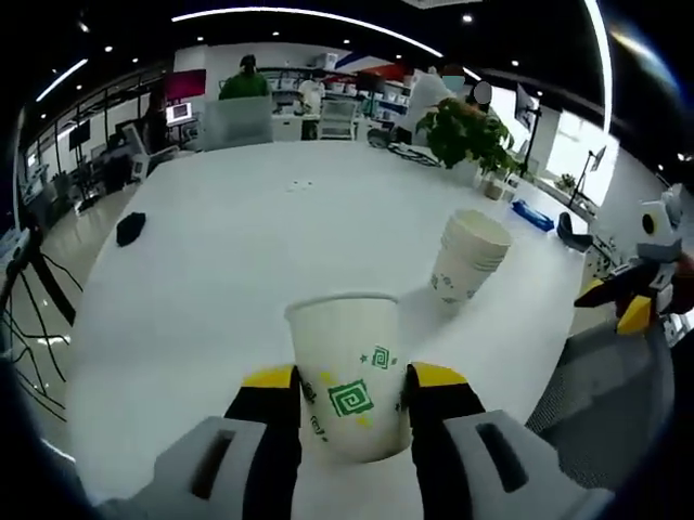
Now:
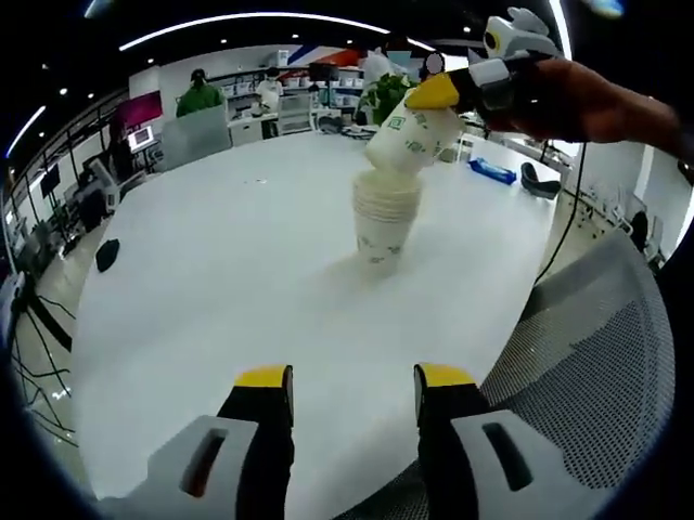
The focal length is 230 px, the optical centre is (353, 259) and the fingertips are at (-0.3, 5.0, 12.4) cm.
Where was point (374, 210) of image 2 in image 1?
[468, 254]
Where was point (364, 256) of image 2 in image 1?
[440, 294]
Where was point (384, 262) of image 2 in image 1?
[456, 304]
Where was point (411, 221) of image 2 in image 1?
[493, 271]
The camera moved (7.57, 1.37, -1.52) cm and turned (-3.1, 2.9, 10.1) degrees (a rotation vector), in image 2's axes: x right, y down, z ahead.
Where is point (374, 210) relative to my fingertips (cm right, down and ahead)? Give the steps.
In image 1: (468, 254)
Lens distortion: too large to triangulate
Depth by eye ≈ 21.9 cm
Right of the camera = (x − centre x) × depth / focal length = (374 − 353) × 21.9 / 230 = 2.0 cm
Down from the camera = (y − centre y) × depth / focal length = (210 − 259) × 21.9 / 230 = -4.7 cm
From the fingertips = (right, down, depth) − fingertips = (2.0, -4.7, 21.9) − (-0.3, 5.0, 12.4) = (2.3, -9.7, 9.5) cm
Between the fingers? no
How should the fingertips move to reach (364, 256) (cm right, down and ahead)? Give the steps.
In image 1: (440, 294)
Lens distortion: too large to triangulate
Depth by eye ≈ 27.1 cm
Right of the camera = (x − centre x) × depth / focal length = (364 − 353) × 27.1 / 230 = 1.3 cm
Down from the camera = (y − centre y) × depth / focal length = (256 − 259) × 27.1 / 230 = -0.4 cm
From the fingertips = (right, down, depth) − fingertips = (1.3, -0.4, 27.1) − (-0.3, 5.0, 12.4) = (1.6, -5.4, 14.7) cm
Between the fingers? no
